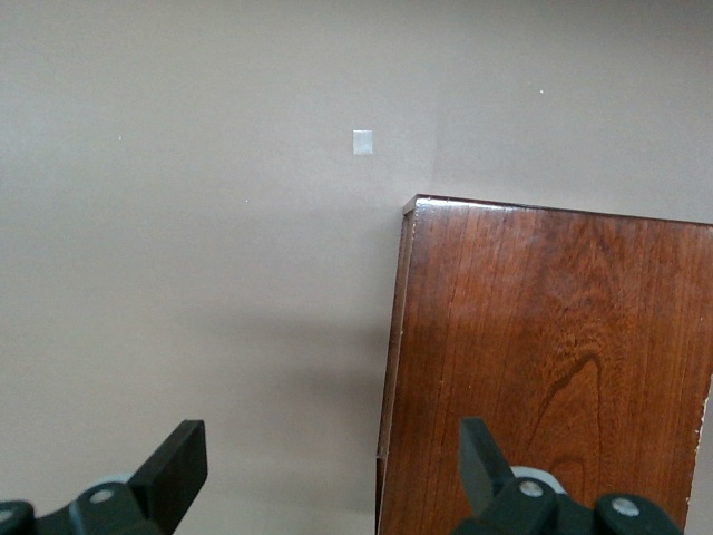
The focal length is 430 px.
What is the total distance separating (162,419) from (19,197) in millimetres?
353

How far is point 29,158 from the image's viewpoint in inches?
22.21

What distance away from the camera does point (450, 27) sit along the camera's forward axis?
52.6 cm

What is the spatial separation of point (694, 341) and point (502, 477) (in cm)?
33.0

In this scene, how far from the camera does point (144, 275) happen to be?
57.3 centimetres

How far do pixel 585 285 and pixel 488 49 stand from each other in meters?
0.34

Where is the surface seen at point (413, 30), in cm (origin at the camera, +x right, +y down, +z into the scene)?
(6.6, -29.8, 52.8)

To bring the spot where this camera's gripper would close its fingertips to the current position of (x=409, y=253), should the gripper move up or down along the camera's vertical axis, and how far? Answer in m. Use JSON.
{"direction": "up", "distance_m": 0.077}

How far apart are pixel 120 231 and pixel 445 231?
446 mm

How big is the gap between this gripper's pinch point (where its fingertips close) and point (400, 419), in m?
0.21

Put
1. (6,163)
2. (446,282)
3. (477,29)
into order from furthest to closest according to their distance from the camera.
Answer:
(6,163), (477,29), (446,282)

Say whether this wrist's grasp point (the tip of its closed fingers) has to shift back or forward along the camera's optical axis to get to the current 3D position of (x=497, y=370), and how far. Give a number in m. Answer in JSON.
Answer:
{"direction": "forward", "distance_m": 0.189}

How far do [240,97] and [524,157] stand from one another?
366 mm

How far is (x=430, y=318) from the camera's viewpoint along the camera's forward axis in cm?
35.1

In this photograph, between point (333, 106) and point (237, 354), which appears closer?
point (333, 106)

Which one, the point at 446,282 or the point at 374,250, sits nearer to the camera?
the point at 446,282

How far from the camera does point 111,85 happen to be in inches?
21.63

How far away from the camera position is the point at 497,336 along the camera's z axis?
351 millimetres

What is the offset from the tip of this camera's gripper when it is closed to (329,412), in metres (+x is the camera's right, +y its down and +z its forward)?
(-0.031, 0.127, 0.417)

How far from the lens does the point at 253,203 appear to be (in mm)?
557

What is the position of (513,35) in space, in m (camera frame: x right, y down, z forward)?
(0.188, -0.291, 0.525)

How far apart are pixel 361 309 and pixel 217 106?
1.043ft

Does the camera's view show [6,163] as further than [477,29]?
Yes

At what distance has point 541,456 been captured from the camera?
0.36 m

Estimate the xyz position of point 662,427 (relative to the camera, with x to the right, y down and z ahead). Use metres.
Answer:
(0.251, 0.129, 0.355)

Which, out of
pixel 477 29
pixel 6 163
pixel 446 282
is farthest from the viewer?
pixel 6 163

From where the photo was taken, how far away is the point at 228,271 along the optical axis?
568 mm
